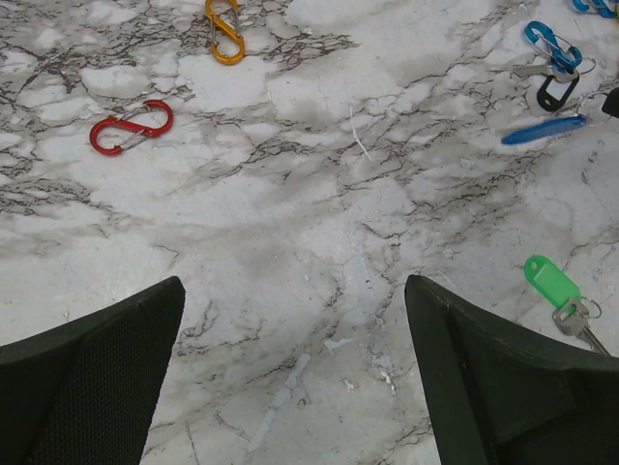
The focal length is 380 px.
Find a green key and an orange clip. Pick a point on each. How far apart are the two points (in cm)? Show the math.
Green key: at (543, 273), depth ≈ 26.5 cm
Orange clip: at (218, 23), depth ≈ 25.1 cm
Difference in the image plane ≈ 28.1 cm
Depth difference = 26.5 − 25.1 = 1.4 cm
Total distance = √(difference in the image plane² + depth difference²) = √(28.1² + 1.4²) = 28.1 cm
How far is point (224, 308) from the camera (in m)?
0.23
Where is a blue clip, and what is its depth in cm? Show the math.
Pixel: (566, 65)
Edge pixels: (531, 22), (576, 67)
Size in the image = √((576 − 531)² + (67 − 22)²) = 64 px
True size ≈ 5.1 cm
Depth = focal length × true size / size in the image = 380 × 5.1 / 64 = 30.3 cm
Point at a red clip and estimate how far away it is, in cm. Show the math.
Pixel: (112, 121)
Edge pixels: (92, 145), (170, 109)
Size in the image = √((170 − 92)² + (145 − 109)²) = 86 px
True size ≈ 5.0 cm
Depth = focal length × true size / size in the image = 380 × 5.0 / 86 = 22.1 cm
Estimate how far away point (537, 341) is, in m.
0.08
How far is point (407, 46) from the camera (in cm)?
28.1
